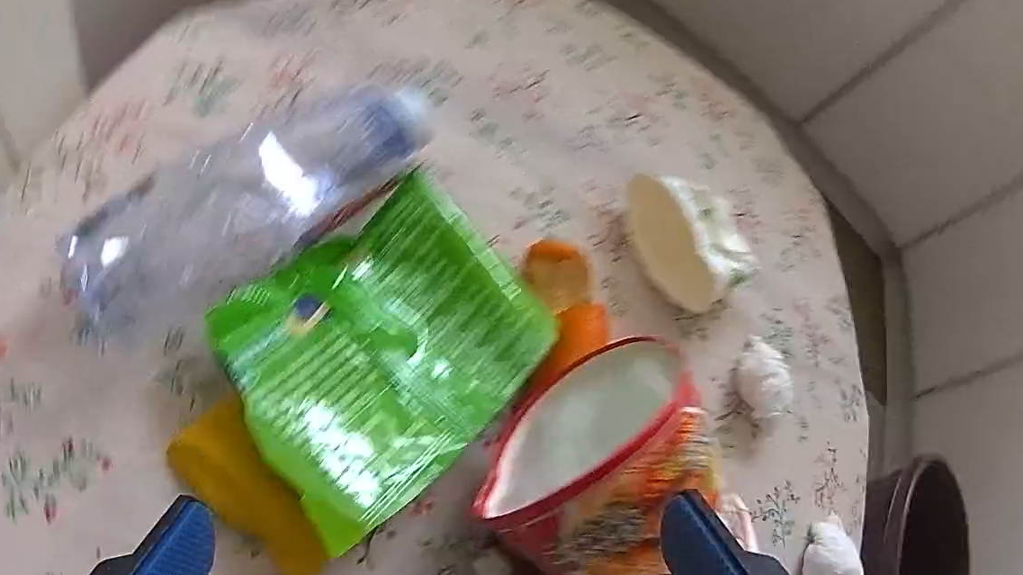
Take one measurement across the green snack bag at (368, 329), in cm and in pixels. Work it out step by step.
Real span ≈ 10.6 cm
Edges: (313, 246), (455, 458)
Apparent span = √((455 - 313)² + (458 - 246)²) = 255 px
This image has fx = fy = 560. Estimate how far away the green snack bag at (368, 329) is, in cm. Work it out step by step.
Depth = focal length · real span / apparent span = 560 · 10.6 / 255 = 23.3 cm
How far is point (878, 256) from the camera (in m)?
0.97
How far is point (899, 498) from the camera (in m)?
0.33
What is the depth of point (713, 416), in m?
0.31
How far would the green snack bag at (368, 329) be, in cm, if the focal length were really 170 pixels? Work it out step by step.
Depth = focal length · real span / apparent span = 170 · 10.6 / 255 = 7.1 cm
